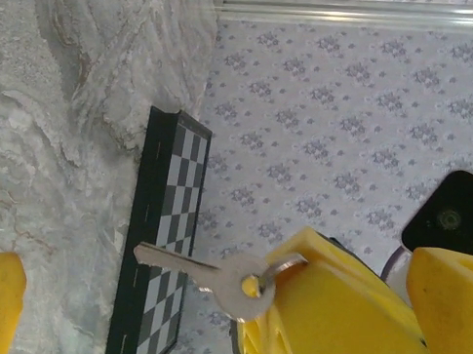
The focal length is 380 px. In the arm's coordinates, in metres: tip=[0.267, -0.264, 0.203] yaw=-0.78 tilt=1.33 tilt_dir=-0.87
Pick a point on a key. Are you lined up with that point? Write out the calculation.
Key: pixel (223, 278)
Going straight down, the gripper lands at: (213, 271)
Error right in the picture ≈ 0.007 m
Error up in the picture ≈ -0.010 m
Picture right, in the arm's axes = (cos(yaw), sin(yaw)) = (cos(-0.78), sin(-0.78)) = (0.711, -0.703)
Picture up, in the arm's axes = (-sin(yaw), cos(yaw)) = (0.703, 0.711)
Move = error right × picture right + error up × picture up = 0.007 × (0.711, -0.703) + (-0.010) × (0.703, 0.711) = (-0.002, -0.012) m
Goal = tip + move = (0.267, -0.264) + (-0.002, -0.012) = (0.265, -0.276) m
Distance to move = √((-0.002)² + (-0.012)²) = 0.012 m
Lined up (within 0.02 m)? 0.012 < 0.02, so yes
